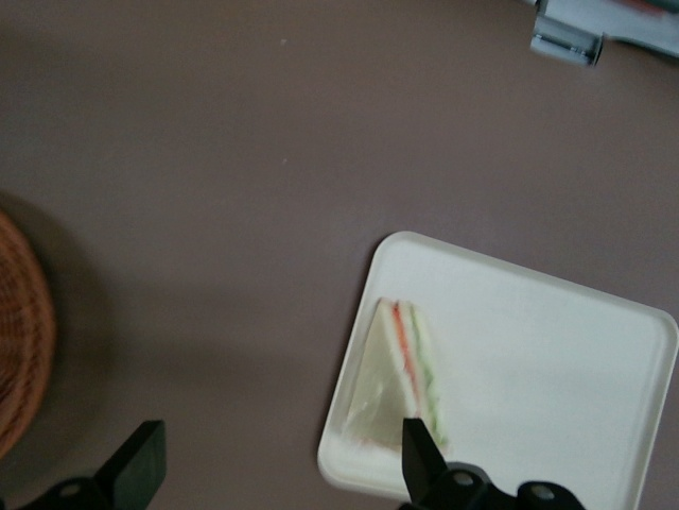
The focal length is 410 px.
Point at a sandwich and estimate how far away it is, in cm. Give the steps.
Pixel: (395, 390)
Endpoints: (393, 448), (423, 314)
Apparent size = √((423 − 393)² + (448 − 314)²) = 137 px
Actual size ≈ 14.1 cm
Depth = focal length × actual size / apparent size = 410 × 14.1 / 137 = 42.2 cm
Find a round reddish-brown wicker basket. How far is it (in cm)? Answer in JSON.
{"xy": [27, 310], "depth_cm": 33.6}
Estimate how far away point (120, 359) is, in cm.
38.6
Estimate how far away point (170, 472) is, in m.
0.390
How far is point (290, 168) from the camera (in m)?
0.417
